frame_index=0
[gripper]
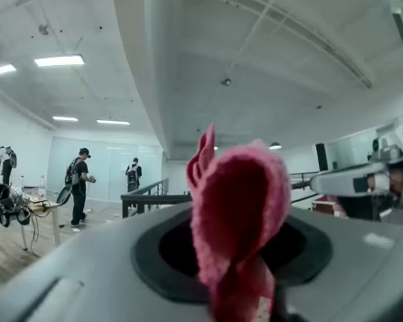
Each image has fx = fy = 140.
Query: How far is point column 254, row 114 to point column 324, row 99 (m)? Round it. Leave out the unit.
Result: 2.8
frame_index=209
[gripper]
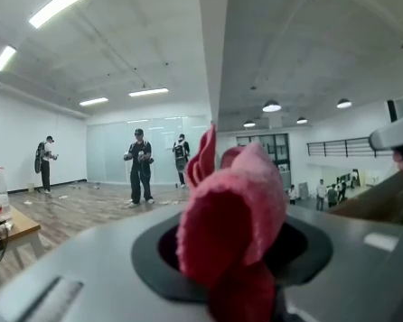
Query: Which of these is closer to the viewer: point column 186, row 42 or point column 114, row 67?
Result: point column 186, row 42
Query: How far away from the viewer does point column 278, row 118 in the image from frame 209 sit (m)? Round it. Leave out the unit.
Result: 5.5
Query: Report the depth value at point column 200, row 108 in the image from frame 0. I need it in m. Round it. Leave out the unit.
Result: 4.7
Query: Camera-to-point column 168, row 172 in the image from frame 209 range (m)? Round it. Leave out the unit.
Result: 4.7
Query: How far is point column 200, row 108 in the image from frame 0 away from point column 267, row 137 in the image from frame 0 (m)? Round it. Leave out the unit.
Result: 4.7
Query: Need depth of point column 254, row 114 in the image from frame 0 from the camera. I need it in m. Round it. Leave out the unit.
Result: 4.9
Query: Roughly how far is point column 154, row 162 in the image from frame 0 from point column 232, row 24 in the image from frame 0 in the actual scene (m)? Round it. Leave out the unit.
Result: 5.3
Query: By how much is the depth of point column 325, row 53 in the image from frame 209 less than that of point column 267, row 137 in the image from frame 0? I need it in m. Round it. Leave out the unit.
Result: 5.1
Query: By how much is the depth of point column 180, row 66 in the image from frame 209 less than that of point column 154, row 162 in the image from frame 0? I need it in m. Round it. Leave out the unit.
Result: 2.2
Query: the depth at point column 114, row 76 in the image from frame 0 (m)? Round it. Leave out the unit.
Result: 3.0
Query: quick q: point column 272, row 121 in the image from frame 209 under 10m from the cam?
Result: Yes
